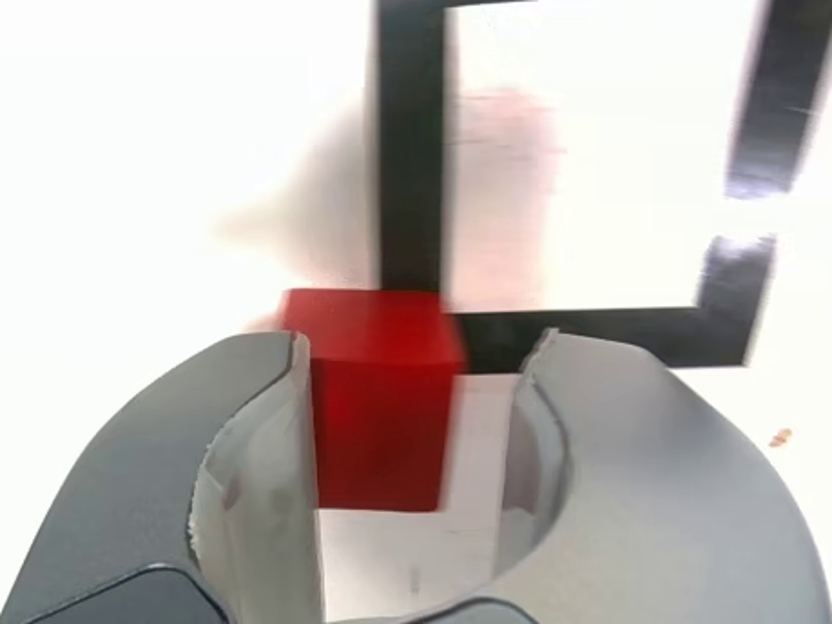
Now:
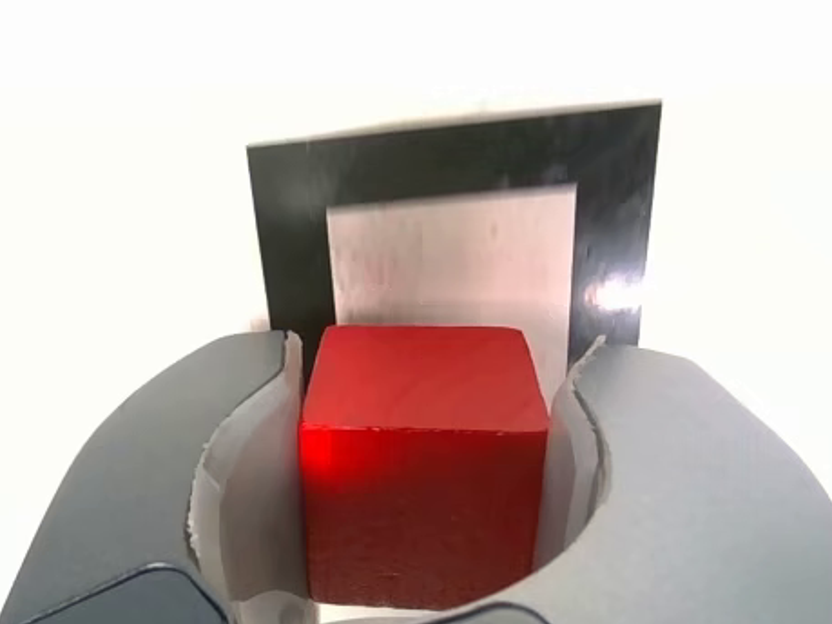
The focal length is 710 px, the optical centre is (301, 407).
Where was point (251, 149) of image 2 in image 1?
out of view
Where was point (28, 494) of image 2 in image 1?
[63, 356]
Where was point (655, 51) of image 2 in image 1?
out of view
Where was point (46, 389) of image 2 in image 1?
[90, 228]
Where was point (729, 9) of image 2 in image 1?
out of view
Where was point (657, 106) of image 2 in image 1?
out of view
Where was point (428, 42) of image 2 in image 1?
out of view
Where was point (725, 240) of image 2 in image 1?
out of view
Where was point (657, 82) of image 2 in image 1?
out of view
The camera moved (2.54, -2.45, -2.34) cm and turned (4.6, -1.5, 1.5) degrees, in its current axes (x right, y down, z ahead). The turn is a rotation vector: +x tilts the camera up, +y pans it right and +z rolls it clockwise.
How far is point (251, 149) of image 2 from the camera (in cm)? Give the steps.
In image 1: out of view, so can't triangulate
Depth by eye ~ 17.4 cm
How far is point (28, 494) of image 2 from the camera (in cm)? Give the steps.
In image 1: (63, 356)
Lens distortion: small
Without the rotation = (63, 356) rotated by (-4.6, 1.5, -1.5) degrees = (84, 419)
Disparity in y = 419 - 494 = -75 px
Pixels from centre = 419 - 407 = 12 px
Depth = (focal length * move down - pixels from centre * move ahead) / disparity = (710 * (-2.45) - 12 * (-2.34)) / (-75) = (-1739.5 - (-28.08)) / (-75) = -1711.42 / (-75) = 22.8 cm
